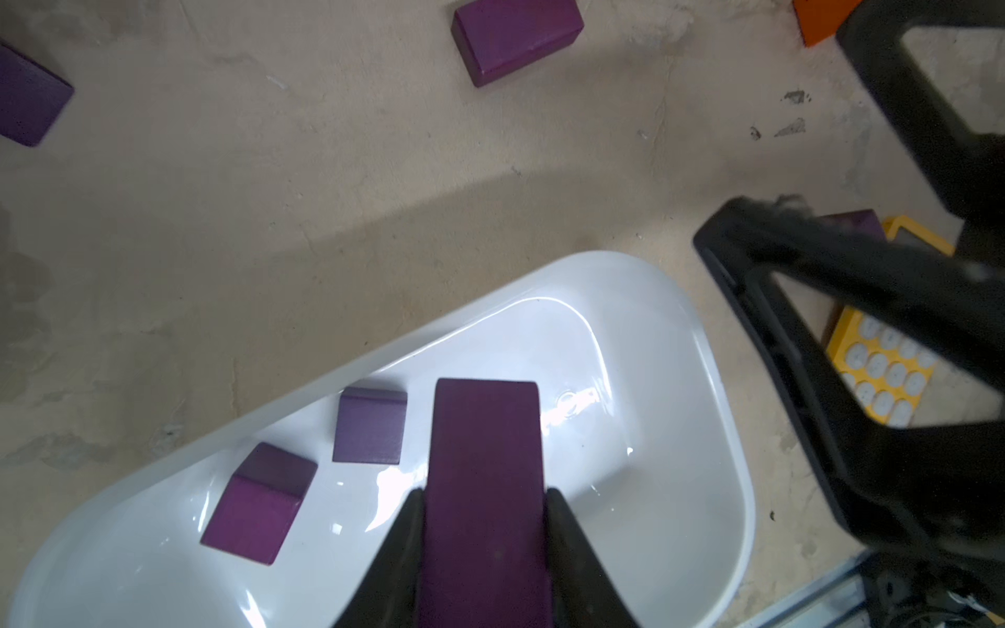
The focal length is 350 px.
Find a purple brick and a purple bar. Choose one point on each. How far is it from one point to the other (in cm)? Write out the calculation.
Purple brick: pixel (371, 411), depth ~ 15.9 cm
Purple bar: pixel (487, 585), depth ~ 7.5 cm
Gap across the image ~ 5.3 cm
Depth gap = 15.9 - 7.5 = 8.4 cm
Distance = sqrt(gap across the image**2 + depth gap**2) = sqrt(5.3**2 + 8.4**2) = 9.9 cm
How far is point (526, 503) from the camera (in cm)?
8.3
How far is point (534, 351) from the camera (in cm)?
19.1
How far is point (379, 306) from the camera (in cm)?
17.4
